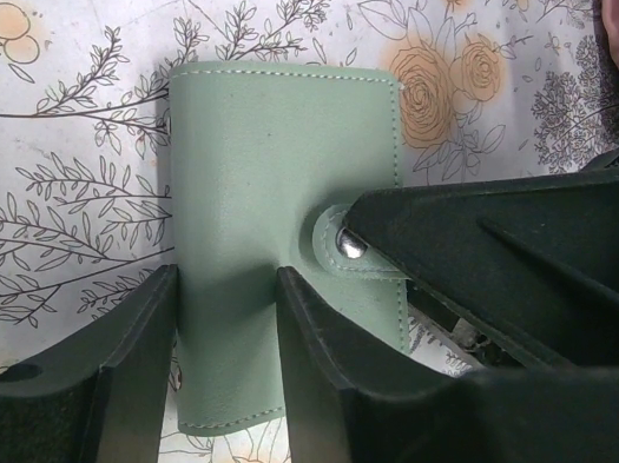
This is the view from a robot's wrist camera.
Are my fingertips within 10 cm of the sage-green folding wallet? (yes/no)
yes
